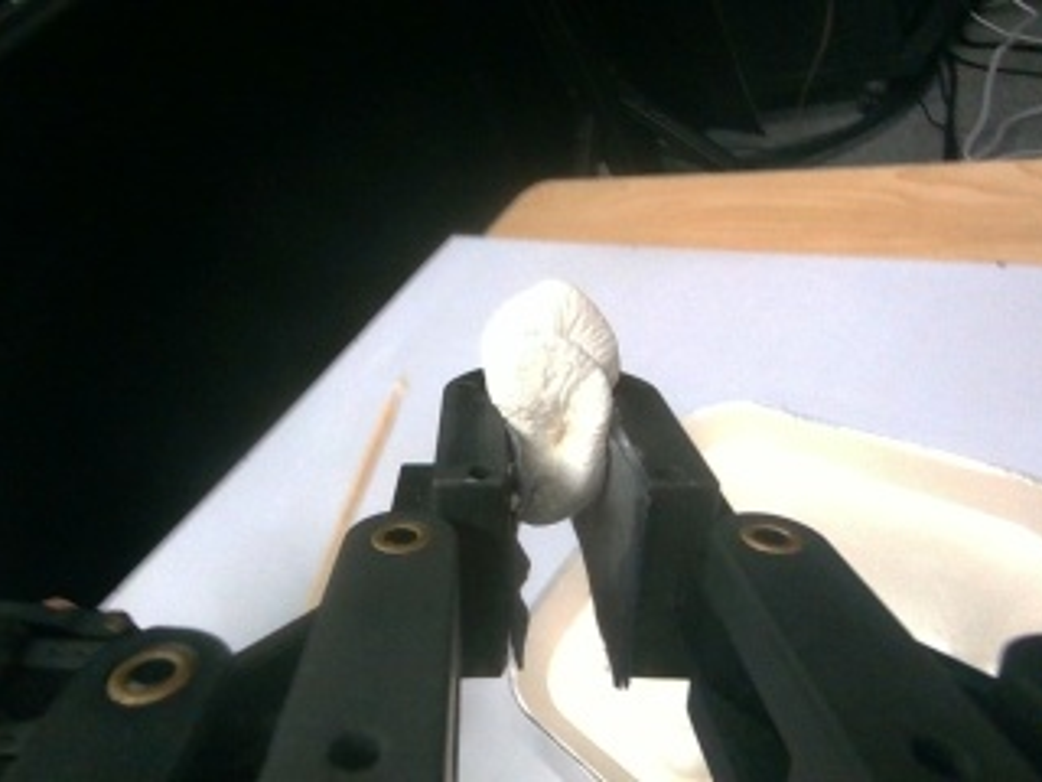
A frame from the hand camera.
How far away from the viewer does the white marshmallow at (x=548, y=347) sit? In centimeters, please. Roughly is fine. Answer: Depth: 9 centimeters.
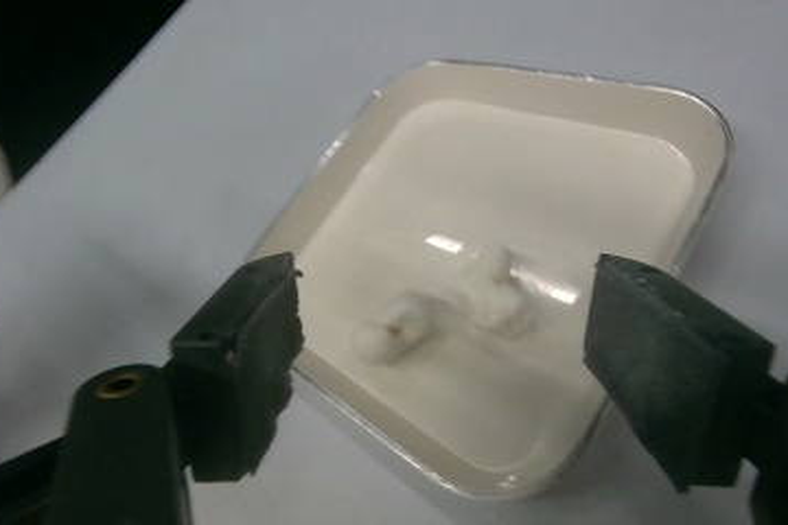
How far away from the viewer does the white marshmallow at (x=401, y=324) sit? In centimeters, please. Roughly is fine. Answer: Depth: 16 centimeters.
